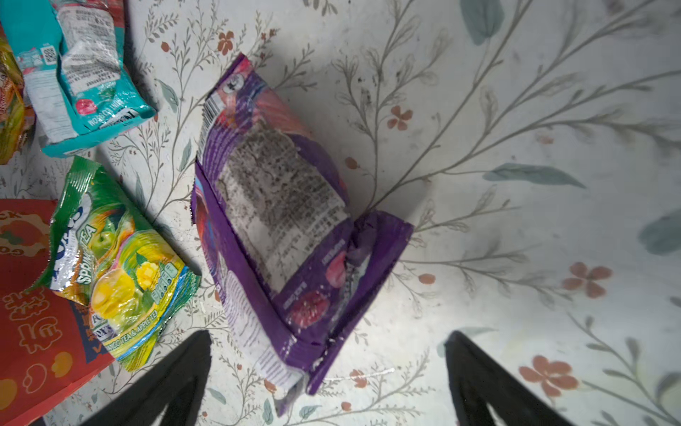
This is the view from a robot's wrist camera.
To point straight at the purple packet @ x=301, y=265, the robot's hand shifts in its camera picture up.
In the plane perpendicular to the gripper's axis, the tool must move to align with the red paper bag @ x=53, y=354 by 272mm left and 135mm down.
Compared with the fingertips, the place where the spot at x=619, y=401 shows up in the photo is lower.
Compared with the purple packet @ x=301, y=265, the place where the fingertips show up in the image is lower.
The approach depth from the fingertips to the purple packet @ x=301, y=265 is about 13mm.
